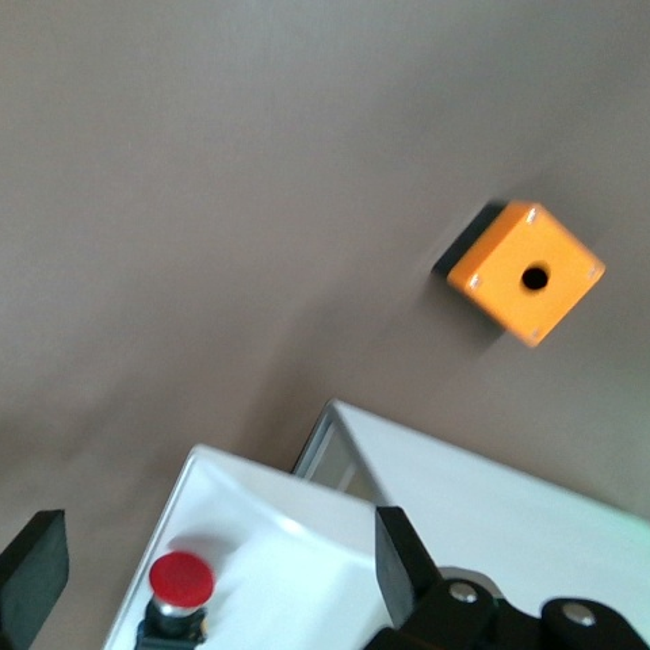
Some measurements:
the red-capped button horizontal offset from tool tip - left 0.03 m
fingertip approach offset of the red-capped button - 0.12 m
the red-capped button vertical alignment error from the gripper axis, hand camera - down 0.09 m
